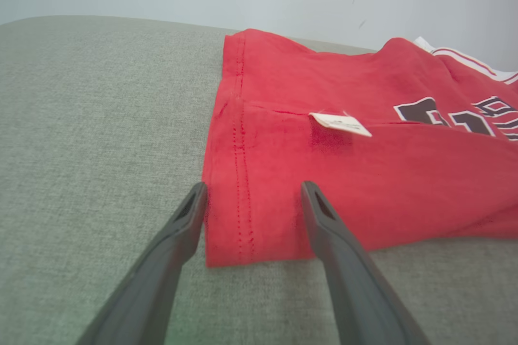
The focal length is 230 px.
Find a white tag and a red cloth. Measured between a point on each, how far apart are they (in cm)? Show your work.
White tag: at (346, 123), depth ≈ 14.2 cm
Red cloth: at (427, 181), depth ≈ 13.5 cm
Offset across the image ≈ 5.8 cm
Depth offset = 14.2 − 13.5 = 0.7 cm
Distance = √(offset across the image² + depth offset²) = √(5.8² + 0.7²) = 5.8 cm
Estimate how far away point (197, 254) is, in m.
0.11
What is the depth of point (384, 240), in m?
0.12
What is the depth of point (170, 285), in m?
0.07
